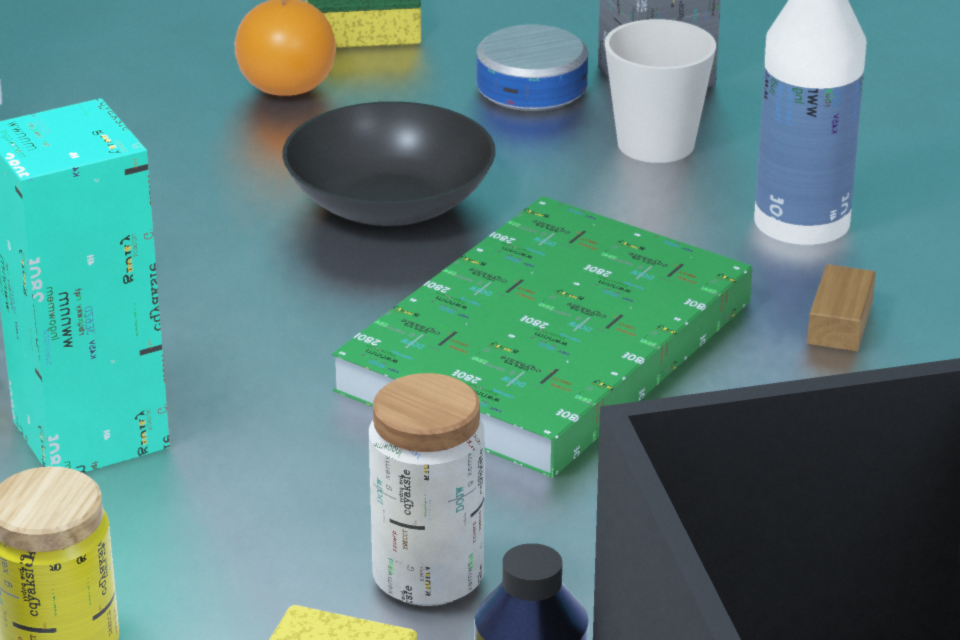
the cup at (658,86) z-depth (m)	1.84
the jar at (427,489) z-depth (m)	1.40
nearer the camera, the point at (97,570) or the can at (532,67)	point at (97,570)
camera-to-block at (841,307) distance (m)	1.67
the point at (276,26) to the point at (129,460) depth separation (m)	0.36
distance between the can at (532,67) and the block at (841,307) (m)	0.38
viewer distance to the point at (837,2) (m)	1.71
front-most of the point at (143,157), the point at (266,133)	point at (143,157)
